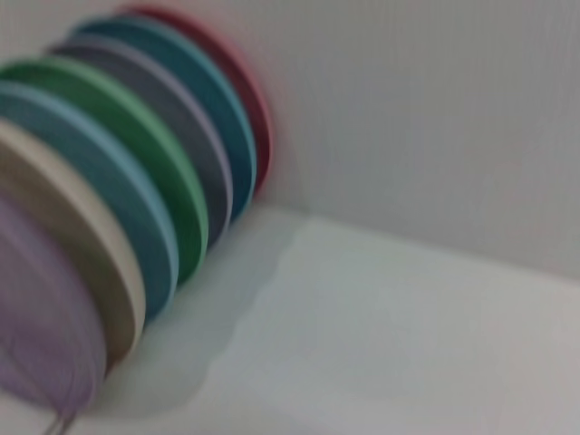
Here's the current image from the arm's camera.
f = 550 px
Pixel (x=109, y=377): more than 50 cm from the lens or not? No
is pixel (x=21, y=113) behind pixel (x=433, y=212) depth-wise No
Work out how far pixel (x=462, y=356) is from the camera's viewpoint. (Unit: centimeters) Answer in a sentence. The camera is 35.8 cm from pixel (x=462, y=356).
Tell me how far into the scene pixel (x=68, y=159) sits, measured from the camera. (Unit: centimeters) Answer in a sentence. It's 29.3 cm away.
